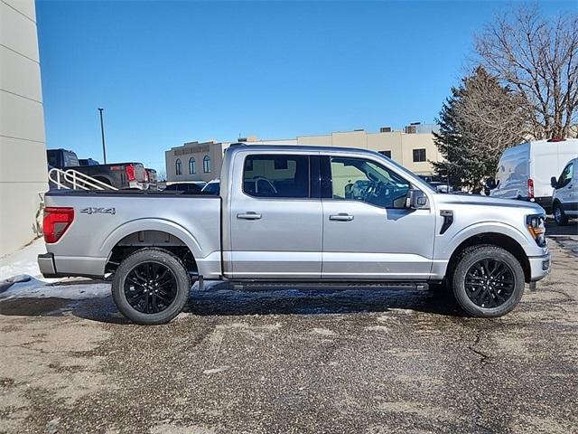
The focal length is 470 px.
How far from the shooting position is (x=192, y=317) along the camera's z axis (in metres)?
5.57

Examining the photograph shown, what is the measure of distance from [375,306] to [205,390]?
2883 millimetres

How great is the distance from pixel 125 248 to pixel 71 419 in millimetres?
2446

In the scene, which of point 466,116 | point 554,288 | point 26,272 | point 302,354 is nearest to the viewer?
point 302,354

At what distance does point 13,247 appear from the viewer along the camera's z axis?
9758 millimetres

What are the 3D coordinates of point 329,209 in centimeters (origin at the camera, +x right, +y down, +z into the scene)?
(44, -8, 516)

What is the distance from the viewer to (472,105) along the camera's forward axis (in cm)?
2494

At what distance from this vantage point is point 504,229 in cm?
521

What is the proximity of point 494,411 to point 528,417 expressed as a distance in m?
0.21

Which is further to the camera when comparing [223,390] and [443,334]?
[443,334]

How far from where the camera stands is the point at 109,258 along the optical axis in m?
5.25

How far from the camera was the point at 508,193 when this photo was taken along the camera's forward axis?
51.9ft

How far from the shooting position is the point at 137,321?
17.1 feet

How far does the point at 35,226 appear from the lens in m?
10.6

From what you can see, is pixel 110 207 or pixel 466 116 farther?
pixel 466 116

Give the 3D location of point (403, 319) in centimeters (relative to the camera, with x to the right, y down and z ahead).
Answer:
(130, 117, 537)

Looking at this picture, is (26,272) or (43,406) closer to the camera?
(43,406)

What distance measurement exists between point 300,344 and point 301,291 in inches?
85.7

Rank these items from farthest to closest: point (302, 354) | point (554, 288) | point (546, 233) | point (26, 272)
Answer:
point (546, 233), point (26, 272), point (554, 288), point (302, 354)

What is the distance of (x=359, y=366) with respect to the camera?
13.3 ft

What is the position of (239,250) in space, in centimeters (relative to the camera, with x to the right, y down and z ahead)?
(-54, 36, 521)

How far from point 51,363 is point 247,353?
176 cm

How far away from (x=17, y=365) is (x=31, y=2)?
9395 mm
